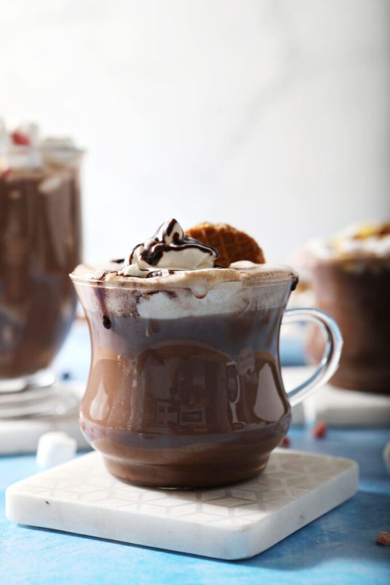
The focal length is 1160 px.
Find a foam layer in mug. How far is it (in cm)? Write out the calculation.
Pixel: (185, 290)
Endpoints: (78, 293), (294, 287)
Size in pixels = sqrt((294 - 78)**2 + (293 - 287)**2) = 216 px
True size ~ 8.1 cm
Depth = focal length * true size / size in pixels = 1160 * 8.1 / 216 = 43.5 cm
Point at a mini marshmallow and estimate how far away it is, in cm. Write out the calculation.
Pixel: (55, 449)
Endpoints: (36, 459), (75, 439)
Size in pixels = sqrt((75 - 36)**2 + (459 - 439)**2) = 44 px
True size ~ 2.0 cm
Depth = focal length * true size / size in pixels = 1160 * 2.0 / 44 = 52.7 cm
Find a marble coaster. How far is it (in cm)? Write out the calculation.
Pixel: (187, 510)
Endpoints: (5, 510), (357, 489)
Size in pixels = sqrt((357 - 5)**2 + (510 - 489)**2) = 353 px
True size ~ 13.3 cm
Depth = focal length * true size / size in pixels = 1160 * 13.3 / 353 = 43.7 cm
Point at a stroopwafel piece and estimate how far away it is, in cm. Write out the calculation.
Pixel: (228, 243)
Endpoints: (191, 227), (264, 259)
Size in pixels = sqrt((264 - 191)**2 + (259 - 227)**2) = 80 px
True size ~ 3.2 cm
Depth = focal length * true size / size in pixels = 1160 * 3.2 / 80 = 46.4 cm
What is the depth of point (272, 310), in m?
0.455
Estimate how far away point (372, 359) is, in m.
0.626
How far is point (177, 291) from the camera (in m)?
0.428
